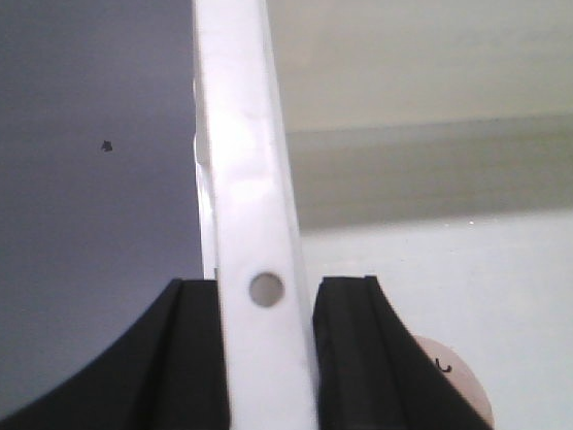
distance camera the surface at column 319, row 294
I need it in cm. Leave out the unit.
10.0

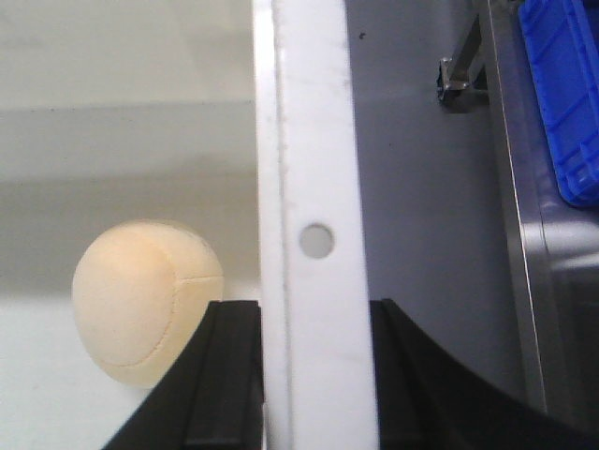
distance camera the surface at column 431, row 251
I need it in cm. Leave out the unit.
120.2

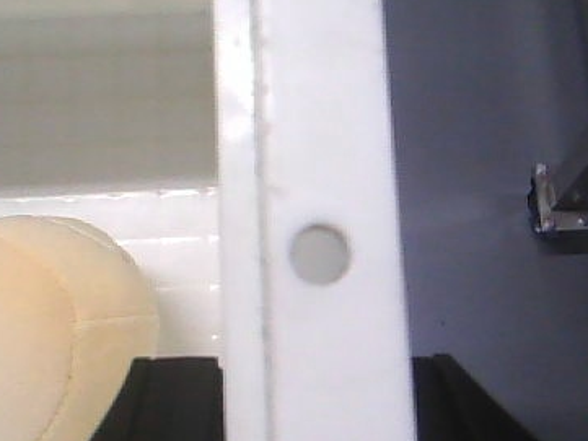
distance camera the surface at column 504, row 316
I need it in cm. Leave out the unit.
114.4

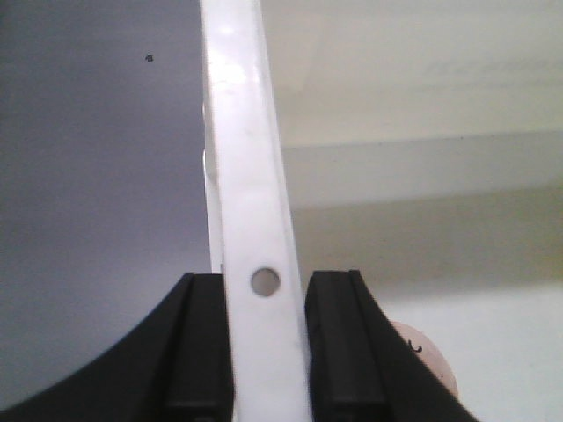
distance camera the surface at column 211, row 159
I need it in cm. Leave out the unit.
9.7

